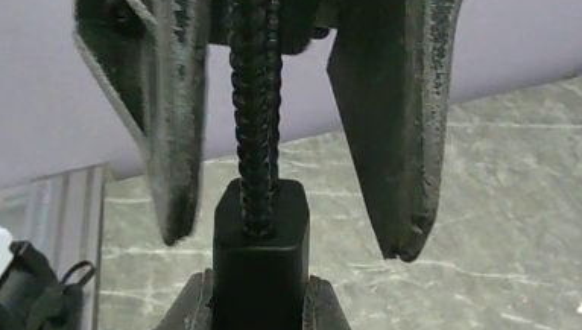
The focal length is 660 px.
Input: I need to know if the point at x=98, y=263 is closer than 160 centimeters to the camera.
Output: Yes
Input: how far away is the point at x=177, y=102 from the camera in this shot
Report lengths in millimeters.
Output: Depth: 108 millimeters.
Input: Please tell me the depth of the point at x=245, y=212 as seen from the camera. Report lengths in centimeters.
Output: It's about 12.0 centimeters away.
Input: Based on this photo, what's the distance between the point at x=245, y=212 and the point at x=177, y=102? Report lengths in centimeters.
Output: I'd say 2.4 centimeters.
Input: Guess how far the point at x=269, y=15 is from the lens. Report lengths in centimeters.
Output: Somewhere near 9.7 centimeters.
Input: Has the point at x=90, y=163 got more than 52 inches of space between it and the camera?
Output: No
